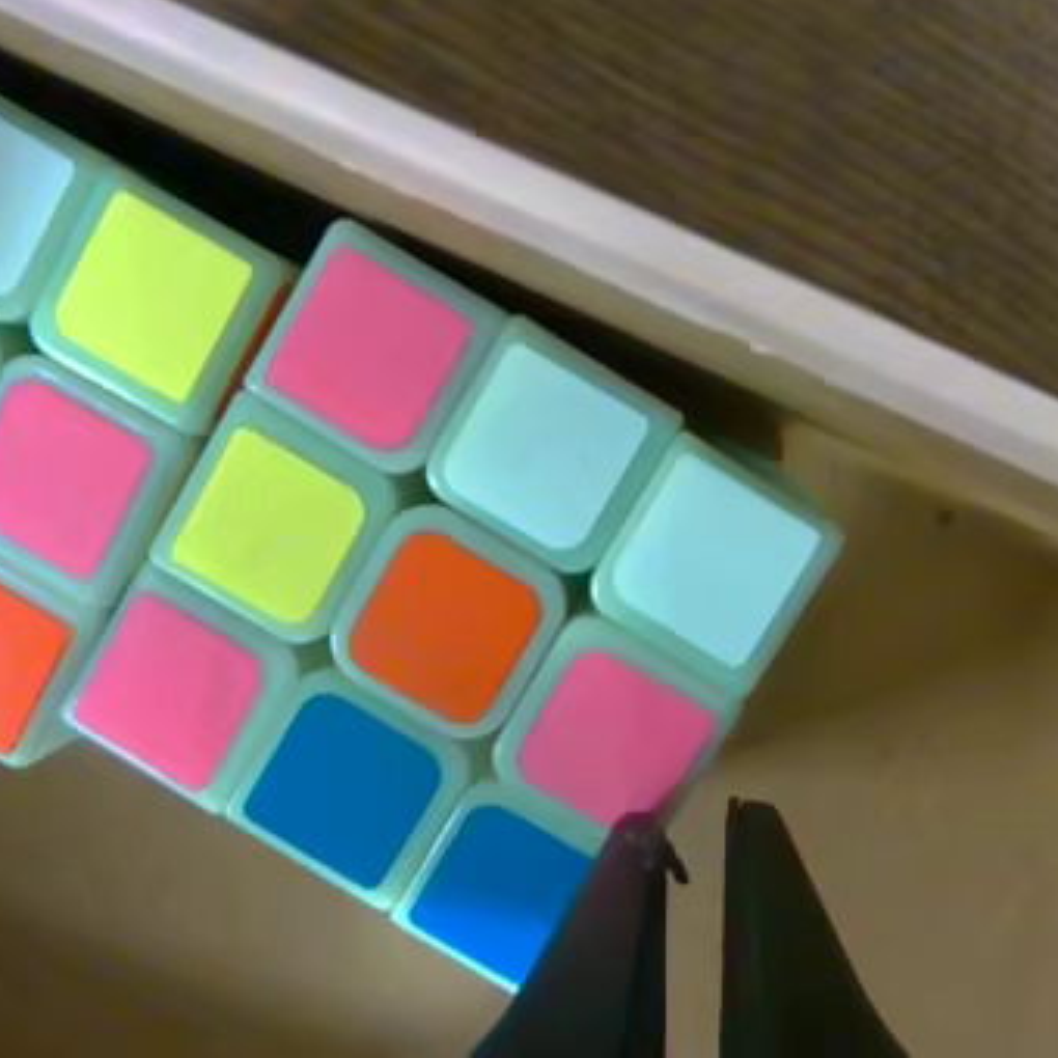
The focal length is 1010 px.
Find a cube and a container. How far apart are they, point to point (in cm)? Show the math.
Cube: pixel (546, 452), depth ≈ 9.6 cm
Container: pixel (70, 477), depth ≈ 9.6 cm
Difference in the image plane ≈ 4.6 cm
Depth difference = 9.6 - 9.6 = 0.0 cm
Distance = sqrt(difference in the image plane^2 + depth difference^2) = sqrt(4.6^2 + 0.0^2) = 4.6 cm
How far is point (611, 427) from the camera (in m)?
0.096
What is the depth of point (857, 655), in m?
0.151
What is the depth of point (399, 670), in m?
0.098
